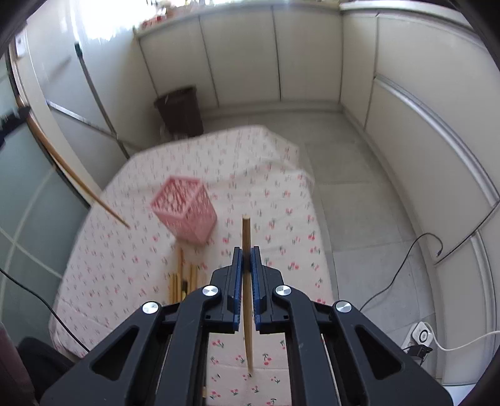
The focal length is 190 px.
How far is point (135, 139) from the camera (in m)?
0.87
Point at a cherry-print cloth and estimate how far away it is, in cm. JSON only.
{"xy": [118, 268], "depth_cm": 32.5}
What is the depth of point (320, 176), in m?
0.76
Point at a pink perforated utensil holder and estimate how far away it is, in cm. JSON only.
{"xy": [176, 205], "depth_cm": 32.0}
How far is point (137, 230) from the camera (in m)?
0.38
